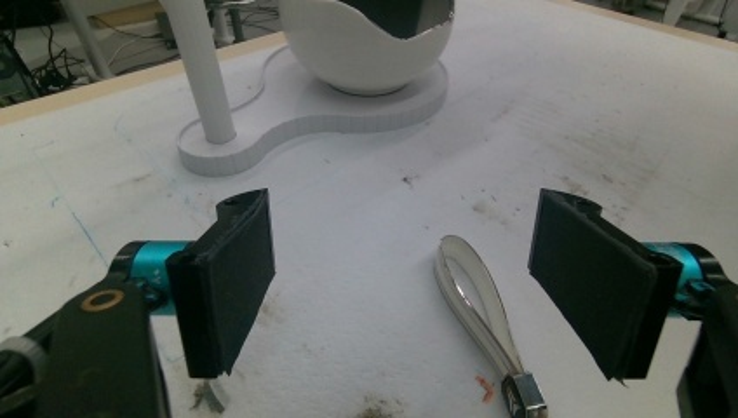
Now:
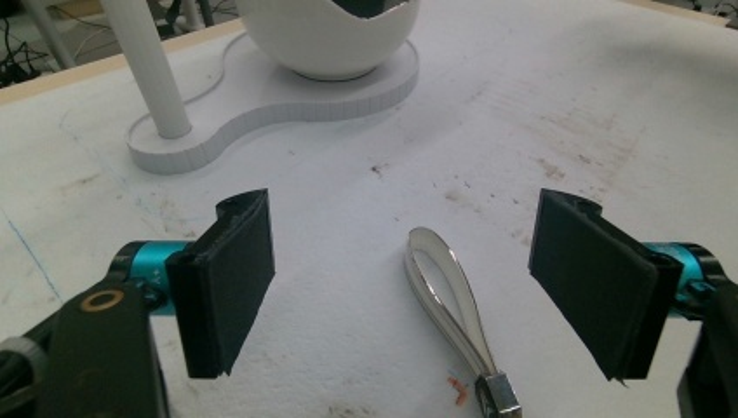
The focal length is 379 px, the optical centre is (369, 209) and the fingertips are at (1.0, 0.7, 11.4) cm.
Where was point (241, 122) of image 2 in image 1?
[280, 131]
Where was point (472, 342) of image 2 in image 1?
[500, 343]
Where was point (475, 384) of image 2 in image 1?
[501, 383]
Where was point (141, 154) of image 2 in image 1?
[190, 156]
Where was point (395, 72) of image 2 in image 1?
[426, 89]
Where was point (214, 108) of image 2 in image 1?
[256, 117]
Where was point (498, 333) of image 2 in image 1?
[526, 337]
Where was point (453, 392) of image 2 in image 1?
[480, 390]
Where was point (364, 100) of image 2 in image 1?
[396, 114]
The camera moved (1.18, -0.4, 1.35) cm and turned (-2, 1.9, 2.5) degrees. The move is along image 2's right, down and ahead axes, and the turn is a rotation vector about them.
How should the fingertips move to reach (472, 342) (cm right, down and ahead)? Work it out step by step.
Match in image 1: (500, 343)
Lens distortion: small
Without the rotation = (500, 343) rotated by (2, -1.9, -2.5) degrees = (490, 322)
Shift in y = 322 - 342 = -20 px
Pixels from centre = 322 - 209 = 113 px
Depth = (focal length × move down - pixels from centre × move ahead) / shift = (379 × (-0.4) - 113 × 1.35) / (-20) = (-151.6 - 152.55) / (-20) = -304.15 / (-20) = 15.2 cm
Right of the camera = (x - centre x) × depth / focal length = (472 - 369) × 15.2 / 379 = 4.1 cm
Down from the camera = (y - centre y) × depth / focal length = (342 - 209) × 15.2 / 379 = 5.3 cm
Offset = (right, down, depth) - fingertips = (4.1, 5.3, 15.2) - (1.0, 0.7, 11.4) = (3.1, 4.6, 3.8) cm
Would the fingertips close on that exact spot? no
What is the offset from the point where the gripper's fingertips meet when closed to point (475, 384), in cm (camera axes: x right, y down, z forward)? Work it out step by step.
Match in image 1: (501, 383)
Lens distortion: small
Without the rotation = (501, 383) rotated by (2, -1.9, -2.5) degrees = (492, 360)
Shift in y = 360 - 384 = -24 px
Pixels from centre = 360 - 209 = 151 px
Depth = (focal length × move down - pixels from centre × move ahead) / shift = (379 × (-0.4) - 151 × 1.35) / (-24) = (-151.6 - 203.85) / (-24) = -355.45 / (-24) = 14.8 cm
Right of the camera = (x - centre x) × depth / focal length = (475 - 369) × 14.8 / 379 = 4.1 cm
Down from the camera = (y - centre y) × depth / focal length = (384 - 209) × 14.8 / 379 = 6.8 cm
Offset = (right, down, depth) - fingertips = (4.1, 6.8, 14.8) - (1.0, 0.7, 11.4) = (3.1, 6.1, 3.4) cm
Would the fingertips close on that exact spot? no
